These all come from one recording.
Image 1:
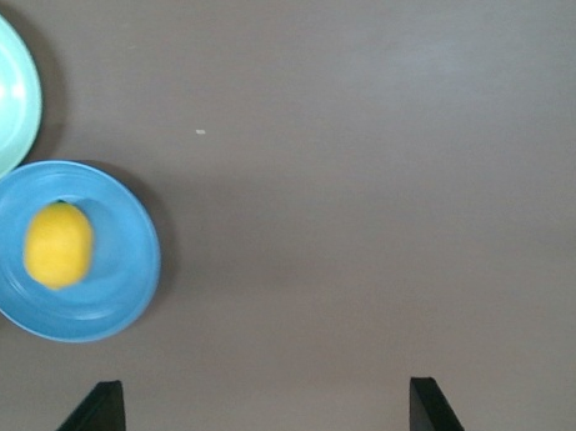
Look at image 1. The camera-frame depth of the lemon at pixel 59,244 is 0.47 m.
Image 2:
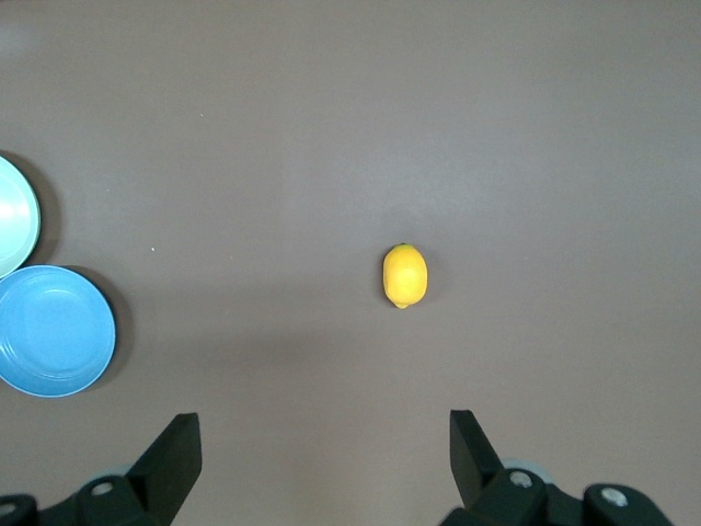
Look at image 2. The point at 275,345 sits 0.64 m from the camera.
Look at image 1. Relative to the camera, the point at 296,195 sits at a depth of 0.51 m.
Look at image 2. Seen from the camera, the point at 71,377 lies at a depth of 0.63 m.
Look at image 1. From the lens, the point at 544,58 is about 0.48 m away.
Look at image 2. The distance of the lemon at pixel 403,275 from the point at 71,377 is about 0.52 m.
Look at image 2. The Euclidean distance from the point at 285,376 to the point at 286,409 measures 0.05 m.
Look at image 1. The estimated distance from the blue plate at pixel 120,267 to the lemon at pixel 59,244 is 0.07 m.
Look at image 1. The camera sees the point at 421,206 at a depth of 0.51 m.
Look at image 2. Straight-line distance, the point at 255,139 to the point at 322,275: 0.22 m.
